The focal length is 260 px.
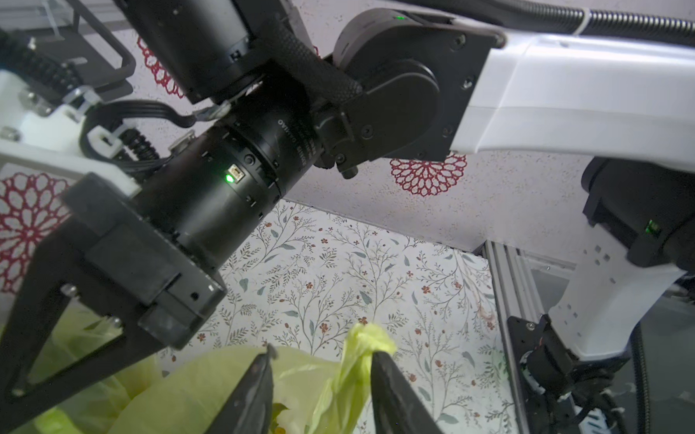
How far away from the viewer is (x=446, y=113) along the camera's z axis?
14.0cm

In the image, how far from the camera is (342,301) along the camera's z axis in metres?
0.518

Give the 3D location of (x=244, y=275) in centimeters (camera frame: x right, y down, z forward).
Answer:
(-21.6, 11.4, 52.7)

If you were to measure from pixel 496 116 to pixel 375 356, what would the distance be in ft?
0.423

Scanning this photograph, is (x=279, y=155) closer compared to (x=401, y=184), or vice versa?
(x=279, y=155)

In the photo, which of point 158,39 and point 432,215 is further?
point 432,215

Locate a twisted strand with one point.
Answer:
(364, 343)

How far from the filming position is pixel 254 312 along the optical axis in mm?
473

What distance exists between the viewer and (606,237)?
0.296 m

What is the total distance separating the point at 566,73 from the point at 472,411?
46.1cm

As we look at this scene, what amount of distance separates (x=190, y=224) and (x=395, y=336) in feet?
1.512

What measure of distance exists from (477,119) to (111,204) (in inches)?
6.68

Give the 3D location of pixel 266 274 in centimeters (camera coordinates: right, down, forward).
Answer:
(-17.3, 11.3, 53.7)

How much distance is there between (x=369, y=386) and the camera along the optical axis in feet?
0.313

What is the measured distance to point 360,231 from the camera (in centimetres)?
67.1

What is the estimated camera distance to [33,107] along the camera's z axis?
95 millimetres

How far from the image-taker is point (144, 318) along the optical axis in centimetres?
9.5

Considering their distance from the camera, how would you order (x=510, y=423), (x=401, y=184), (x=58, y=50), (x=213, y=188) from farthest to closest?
(x=401, y=184)
(x=510, y=423)
(x=58, y=50)
(x=213, y=188)
